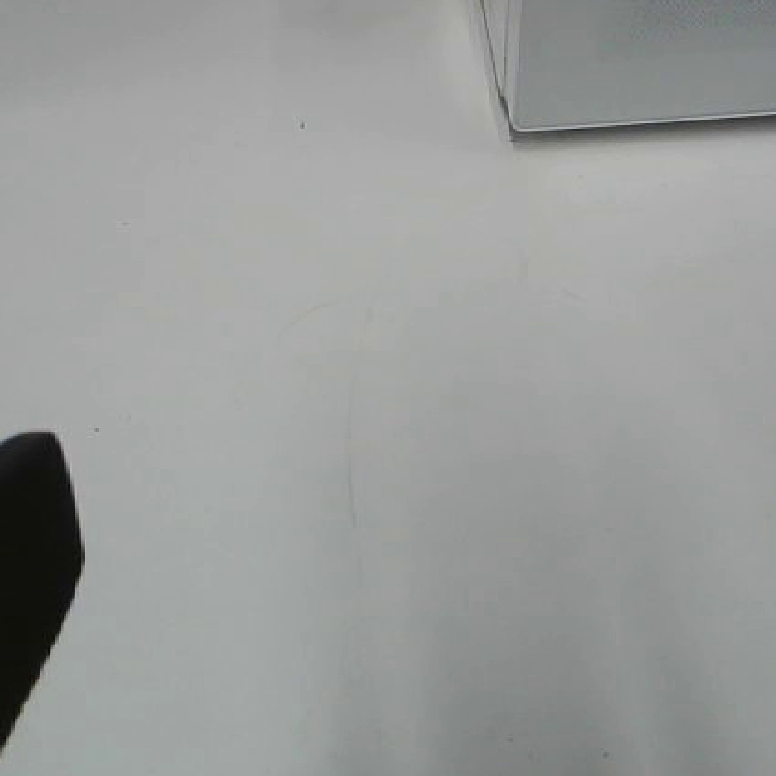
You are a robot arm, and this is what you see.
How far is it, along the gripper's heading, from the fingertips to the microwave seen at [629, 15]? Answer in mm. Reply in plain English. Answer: The along-axis distance from the fingertips to the microwave seen at [629, 15] works out to 395 mm.
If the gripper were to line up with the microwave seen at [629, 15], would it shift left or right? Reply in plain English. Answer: With the gripper as reference, the microwave seen at [629, 15] sits to the right.
